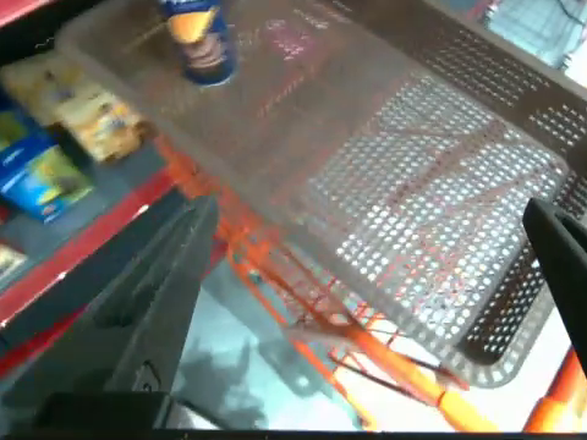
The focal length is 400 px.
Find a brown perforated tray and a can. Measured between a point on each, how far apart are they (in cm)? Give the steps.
Brown perforated tray: at (387, 130), depth ≈ 47.9 cm
Can: at (207, 62), depth ≈ 43.8 cm
Offset across the image ≈ 21.2 cm
Depth offset = 47.9 − 43.8 = 4.1 cm
Total distance = √(offset across the image² + depth offset²) = √(21.2² + 4.1²) = 21.6 cm
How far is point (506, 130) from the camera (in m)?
0.49
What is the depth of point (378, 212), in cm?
43.8
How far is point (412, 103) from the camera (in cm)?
49.8
